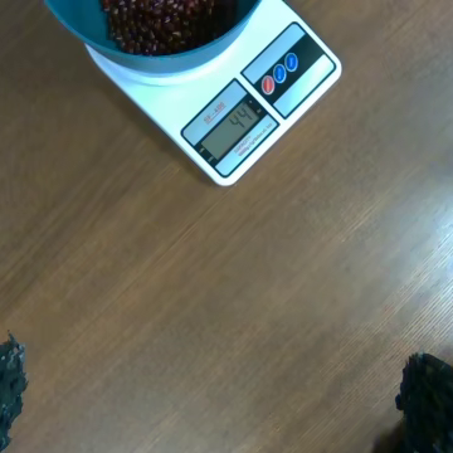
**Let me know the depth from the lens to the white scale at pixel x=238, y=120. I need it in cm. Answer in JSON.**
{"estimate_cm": 34.9}

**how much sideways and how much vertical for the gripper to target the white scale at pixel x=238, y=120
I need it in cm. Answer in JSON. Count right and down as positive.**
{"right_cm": 1.6, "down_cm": 0.0}

